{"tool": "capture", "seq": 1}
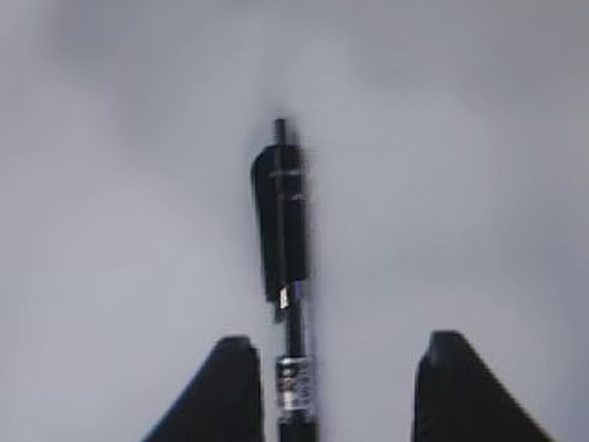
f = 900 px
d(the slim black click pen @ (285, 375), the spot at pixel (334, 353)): 18 millimeters.
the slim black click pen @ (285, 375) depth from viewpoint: 275 millimeters.
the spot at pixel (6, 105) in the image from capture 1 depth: 316 millimeters.
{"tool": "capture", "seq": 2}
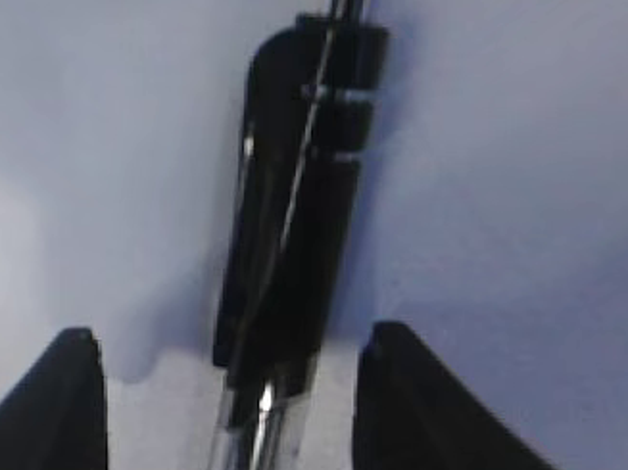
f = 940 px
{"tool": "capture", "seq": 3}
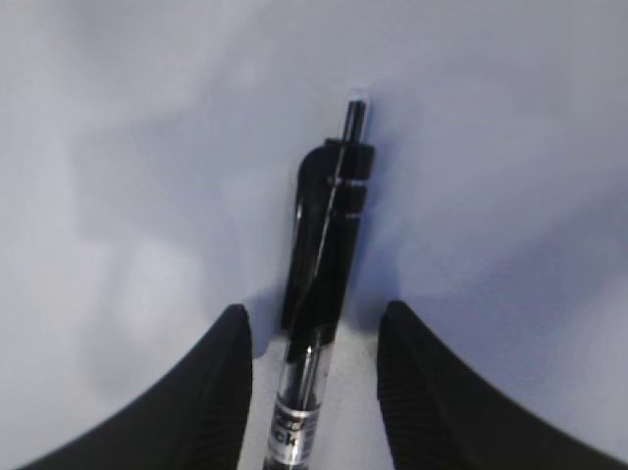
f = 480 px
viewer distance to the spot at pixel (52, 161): 123 millimeters.
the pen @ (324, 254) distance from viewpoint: 110 millimeters.
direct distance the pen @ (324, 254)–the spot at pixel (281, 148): 27 millimeters.
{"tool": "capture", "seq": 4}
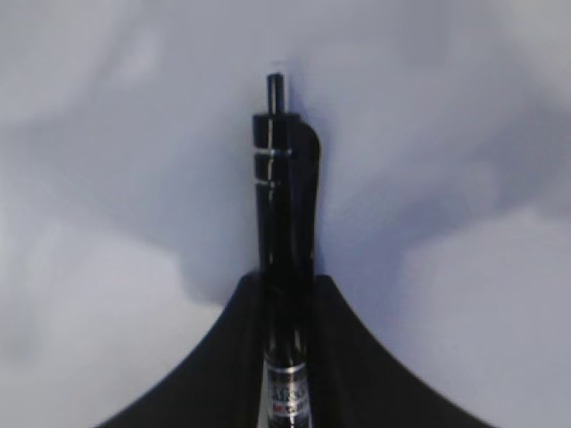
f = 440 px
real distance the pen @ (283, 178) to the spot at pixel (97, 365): 80 millimeters.
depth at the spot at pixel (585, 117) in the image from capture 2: 121 millimeters.
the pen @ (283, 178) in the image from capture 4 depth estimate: 102 millimeters.
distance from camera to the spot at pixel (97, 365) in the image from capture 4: 128 millimeters.
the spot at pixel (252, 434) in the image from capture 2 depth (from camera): 126 millimeters.
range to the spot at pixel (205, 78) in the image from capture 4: 106 millimeters.
